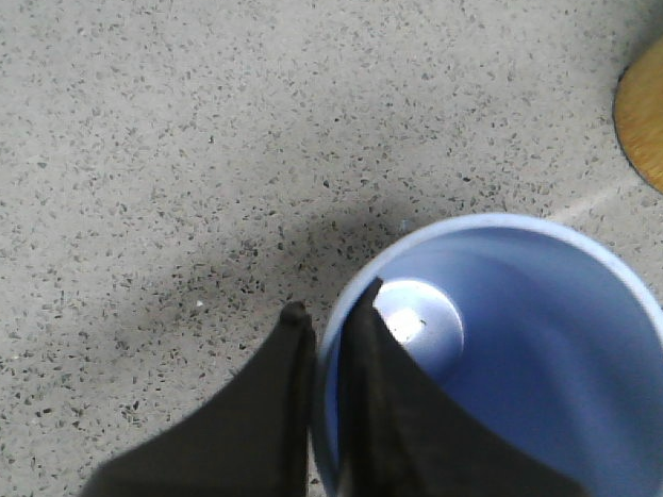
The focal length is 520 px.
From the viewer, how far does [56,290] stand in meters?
0.212

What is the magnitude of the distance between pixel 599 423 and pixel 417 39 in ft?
0.574

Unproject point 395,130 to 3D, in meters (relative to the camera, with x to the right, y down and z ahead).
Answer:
(0.028, -0.052, 0.227)

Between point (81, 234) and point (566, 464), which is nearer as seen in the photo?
point (566, 464)

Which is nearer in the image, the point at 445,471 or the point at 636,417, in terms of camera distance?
the point at 445,471

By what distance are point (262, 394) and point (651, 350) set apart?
89mm

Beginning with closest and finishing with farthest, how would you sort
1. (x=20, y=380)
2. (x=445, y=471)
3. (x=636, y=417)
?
(x=445, y=471)
(x=636, y=417)
(x=20, y=380)

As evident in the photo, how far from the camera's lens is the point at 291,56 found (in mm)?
231

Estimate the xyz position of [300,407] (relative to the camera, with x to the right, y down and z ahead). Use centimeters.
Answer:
(-0.5, 2.8, 9.3)

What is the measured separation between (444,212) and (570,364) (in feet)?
0.313

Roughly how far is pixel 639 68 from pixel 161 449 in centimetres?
23.9

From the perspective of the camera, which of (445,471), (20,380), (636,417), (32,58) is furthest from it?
(32,58)

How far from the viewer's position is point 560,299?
140mm

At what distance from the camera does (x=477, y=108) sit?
0.230m

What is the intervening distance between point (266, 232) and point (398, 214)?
56 mm

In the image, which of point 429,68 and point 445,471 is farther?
point 429,68

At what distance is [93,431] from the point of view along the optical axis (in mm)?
205

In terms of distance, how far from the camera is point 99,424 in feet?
0.674

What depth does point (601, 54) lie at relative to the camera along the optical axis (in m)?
0.236

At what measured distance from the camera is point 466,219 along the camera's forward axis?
4.64 inches

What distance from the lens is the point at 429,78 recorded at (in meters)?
0.232

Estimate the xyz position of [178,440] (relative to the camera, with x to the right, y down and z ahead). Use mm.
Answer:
(-19, 24, 68)

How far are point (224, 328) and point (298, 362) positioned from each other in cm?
12.0
